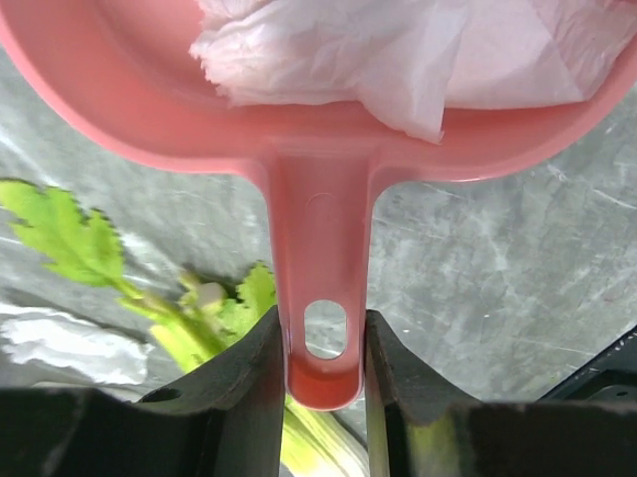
If the robot picked up the dustpan, which horizontal direction would it need to carry it to reach the handle?
right
Is the handle narrow enough to fit between fingers with a 1cm opening?
no
For moving the handle to the dustpan, state the direction in the image: up or down.
up
